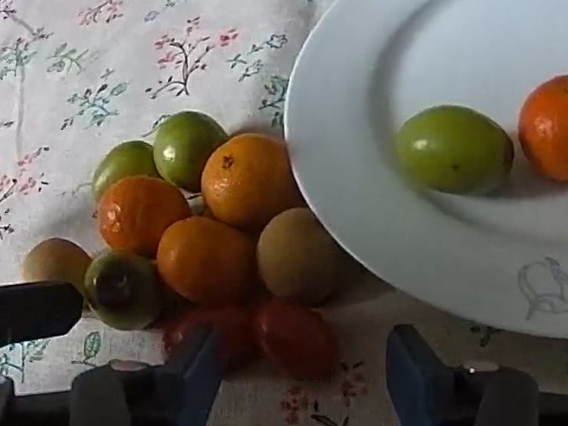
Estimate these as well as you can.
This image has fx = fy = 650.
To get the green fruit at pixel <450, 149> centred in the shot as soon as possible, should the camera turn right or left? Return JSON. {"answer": "right"}
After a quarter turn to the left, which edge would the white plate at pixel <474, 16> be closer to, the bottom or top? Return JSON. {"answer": "top"}
